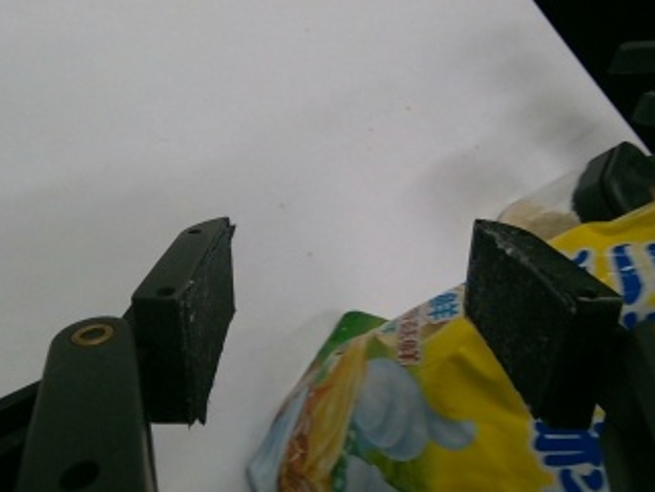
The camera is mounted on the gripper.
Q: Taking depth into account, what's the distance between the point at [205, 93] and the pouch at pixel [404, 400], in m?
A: 0.188 m
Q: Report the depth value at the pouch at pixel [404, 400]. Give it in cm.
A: 12.7 cm
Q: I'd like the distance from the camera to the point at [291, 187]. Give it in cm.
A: 24.2 cm
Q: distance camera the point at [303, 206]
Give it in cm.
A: 24.1 cm
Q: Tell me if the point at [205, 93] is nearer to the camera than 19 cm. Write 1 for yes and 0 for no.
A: 0
